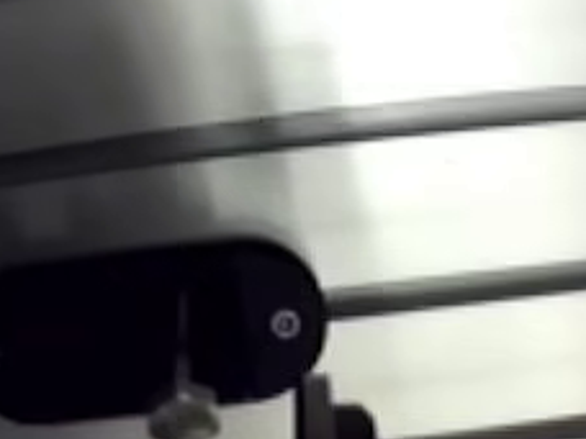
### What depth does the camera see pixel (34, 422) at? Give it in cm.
around 26.6 centimeters

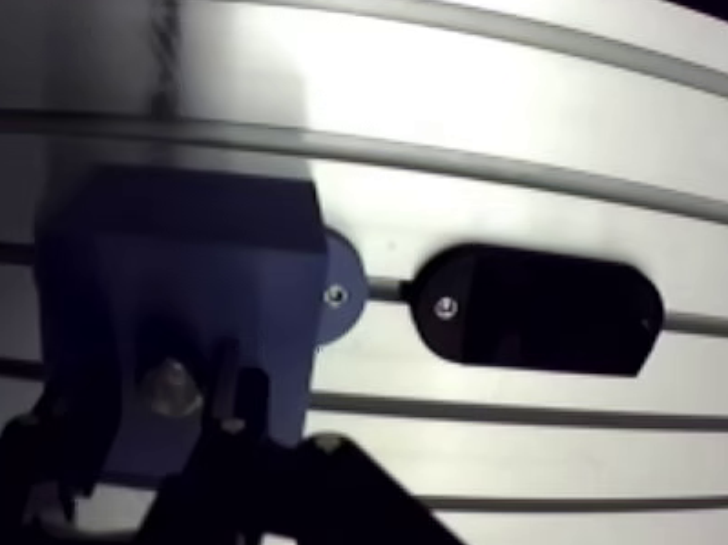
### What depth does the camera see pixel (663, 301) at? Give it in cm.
around 27.1 centimeters

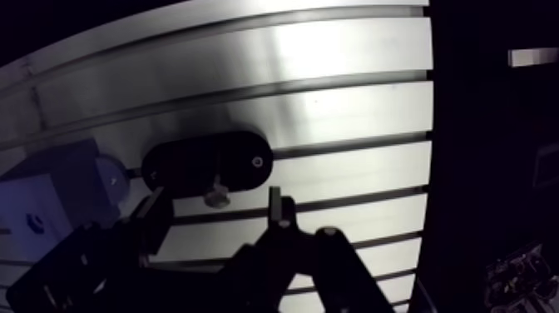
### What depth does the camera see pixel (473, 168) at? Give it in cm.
around 126.6 centimeters

